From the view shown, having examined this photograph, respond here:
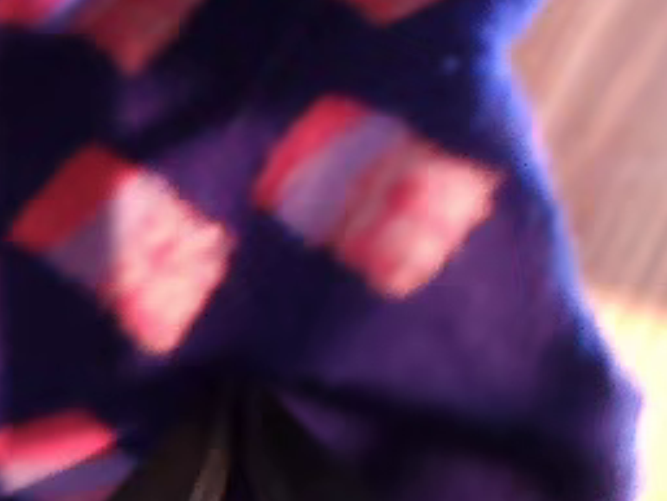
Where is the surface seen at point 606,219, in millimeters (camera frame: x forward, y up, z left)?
(179, 5, -40)

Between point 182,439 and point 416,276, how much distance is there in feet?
0.093

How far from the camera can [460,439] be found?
12.2cm

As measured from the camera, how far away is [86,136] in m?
0.124

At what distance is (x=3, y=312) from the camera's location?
0.417ft

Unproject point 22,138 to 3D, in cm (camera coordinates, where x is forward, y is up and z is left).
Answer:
(12.3, 1.2, 3.3)

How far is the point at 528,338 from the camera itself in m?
0.116

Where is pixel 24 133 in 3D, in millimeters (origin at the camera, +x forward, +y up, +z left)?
(123, 12, 33)

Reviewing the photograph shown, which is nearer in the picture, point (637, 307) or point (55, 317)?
point (55, 317)

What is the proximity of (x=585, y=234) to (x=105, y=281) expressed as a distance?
0.264 ft

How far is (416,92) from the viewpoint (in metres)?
0.117

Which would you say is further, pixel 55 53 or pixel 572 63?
pixel 572 63

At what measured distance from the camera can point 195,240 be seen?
124mm

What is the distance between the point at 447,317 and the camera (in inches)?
4.60

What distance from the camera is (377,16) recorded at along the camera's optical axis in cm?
11.9

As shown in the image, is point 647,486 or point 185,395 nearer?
point 185,395

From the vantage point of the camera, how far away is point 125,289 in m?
0.125

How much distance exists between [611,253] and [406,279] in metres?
0.070

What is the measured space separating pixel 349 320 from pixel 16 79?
0.043m

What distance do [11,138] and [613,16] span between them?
10.0cm

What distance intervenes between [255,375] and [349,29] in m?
0.037
